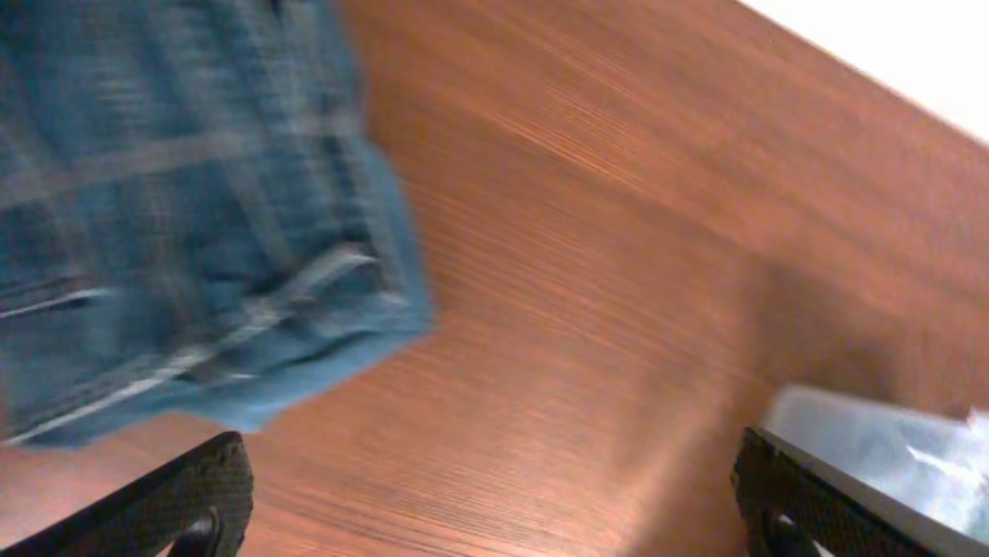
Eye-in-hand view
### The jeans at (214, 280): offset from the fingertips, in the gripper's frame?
0.132 m left / 0.031 m down / 0.139 m forward

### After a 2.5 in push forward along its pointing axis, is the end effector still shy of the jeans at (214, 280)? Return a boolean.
true

